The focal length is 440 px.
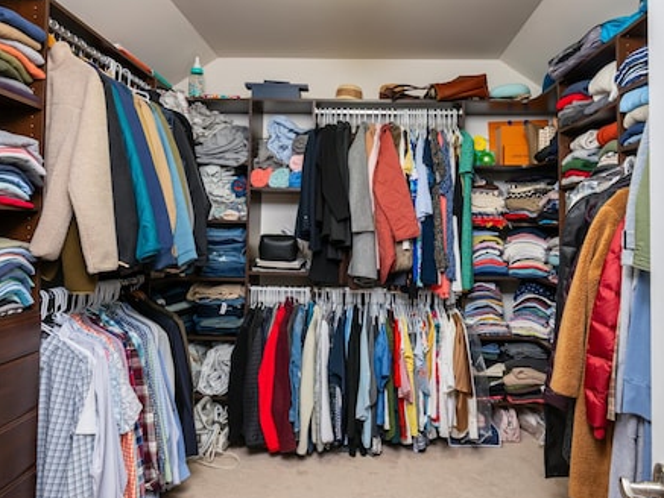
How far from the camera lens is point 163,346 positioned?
82.1 inches

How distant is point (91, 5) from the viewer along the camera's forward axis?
2.06 metres

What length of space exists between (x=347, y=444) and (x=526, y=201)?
1.80m

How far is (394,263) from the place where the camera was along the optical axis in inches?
94.0

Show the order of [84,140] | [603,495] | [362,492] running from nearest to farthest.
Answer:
[603,495] → [84,140] → [362,492]

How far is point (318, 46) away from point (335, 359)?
6.35 ft

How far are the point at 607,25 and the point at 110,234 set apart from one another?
213 cm

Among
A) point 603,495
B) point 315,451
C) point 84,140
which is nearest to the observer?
point 603,495

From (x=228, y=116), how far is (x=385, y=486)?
94.9 inches

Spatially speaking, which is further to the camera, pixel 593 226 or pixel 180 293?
pixel 180 293

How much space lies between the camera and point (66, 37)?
5.60 ft

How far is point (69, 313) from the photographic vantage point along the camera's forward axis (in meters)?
1.81

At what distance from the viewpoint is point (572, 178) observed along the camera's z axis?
2.14 meters

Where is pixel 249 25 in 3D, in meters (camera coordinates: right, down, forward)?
(-0.47, -1.30, 2.53)

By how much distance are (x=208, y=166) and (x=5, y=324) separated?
4.86 feet

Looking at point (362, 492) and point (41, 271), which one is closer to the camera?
point (41, 271)

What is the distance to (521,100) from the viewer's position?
2606mm

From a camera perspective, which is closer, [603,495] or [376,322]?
[603,495]

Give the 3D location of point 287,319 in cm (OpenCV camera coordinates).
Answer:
(-24, 40, 253)

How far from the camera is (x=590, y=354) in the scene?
1247 millimetres

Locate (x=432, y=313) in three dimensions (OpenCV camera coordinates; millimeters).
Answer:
(614, 390, 2613)

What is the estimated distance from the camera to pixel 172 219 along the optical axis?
1807 millimetres

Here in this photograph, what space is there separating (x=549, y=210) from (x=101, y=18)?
8.35ft
